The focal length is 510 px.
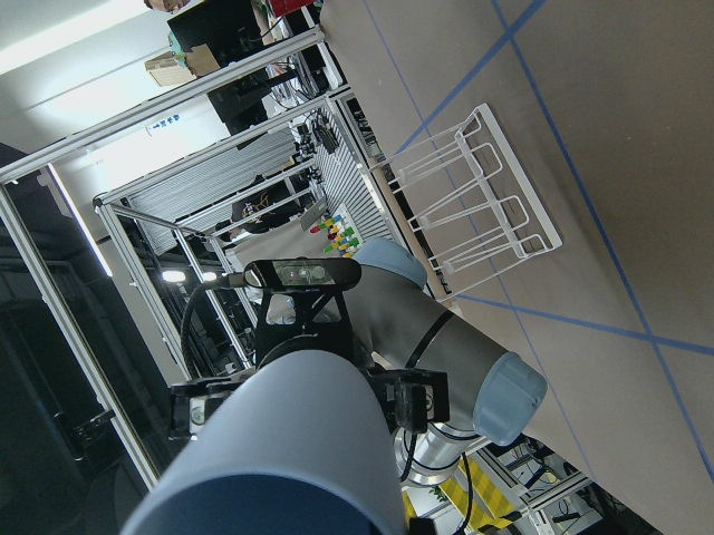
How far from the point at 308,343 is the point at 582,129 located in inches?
15.12

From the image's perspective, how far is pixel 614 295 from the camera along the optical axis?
64.2 centimetres

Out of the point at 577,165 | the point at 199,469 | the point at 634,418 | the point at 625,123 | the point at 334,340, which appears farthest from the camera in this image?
the point at 634,418

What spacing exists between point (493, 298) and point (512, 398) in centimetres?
58.1

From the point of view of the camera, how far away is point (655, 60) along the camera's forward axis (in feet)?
1.360

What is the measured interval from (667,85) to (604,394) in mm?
535

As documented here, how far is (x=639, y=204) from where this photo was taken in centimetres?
51.6

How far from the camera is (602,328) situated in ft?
2.319

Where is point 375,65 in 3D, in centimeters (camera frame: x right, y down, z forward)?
(3.8, -42.3, 108.4)

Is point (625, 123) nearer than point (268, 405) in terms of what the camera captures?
No

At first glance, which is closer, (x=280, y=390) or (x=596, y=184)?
(x=280, y=390)

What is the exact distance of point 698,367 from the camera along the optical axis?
55.1 centimetres

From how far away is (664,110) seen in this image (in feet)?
1.417

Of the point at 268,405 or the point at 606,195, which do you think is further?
the point at 606,195

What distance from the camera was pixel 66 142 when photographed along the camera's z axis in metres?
1.215

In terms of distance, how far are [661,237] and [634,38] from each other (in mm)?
197

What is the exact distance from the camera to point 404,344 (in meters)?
0.519

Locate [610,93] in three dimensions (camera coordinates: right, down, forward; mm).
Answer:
(237, -162, 480)

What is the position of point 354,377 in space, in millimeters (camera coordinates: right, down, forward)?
(-1, 39, 182)

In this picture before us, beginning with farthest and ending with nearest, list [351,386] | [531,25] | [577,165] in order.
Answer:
1. [577,165]
2. [531,25]
3. [351,386]

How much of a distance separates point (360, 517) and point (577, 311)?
0.667 metres

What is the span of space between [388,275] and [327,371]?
376 mm

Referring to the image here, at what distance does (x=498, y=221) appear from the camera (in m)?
0.870
